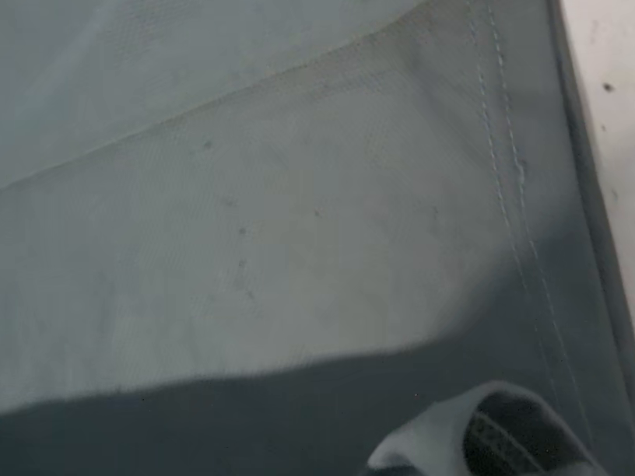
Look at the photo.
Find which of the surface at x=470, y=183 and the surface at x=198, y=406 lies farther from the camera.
Probably the surface at x=198, y=406.
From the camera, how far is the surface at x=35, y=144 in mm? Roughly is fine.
204mm, roughly.
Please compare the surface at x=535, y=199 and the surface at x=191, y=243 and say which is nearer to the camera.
It looks like the surface at x=535, y=199 is nearer.
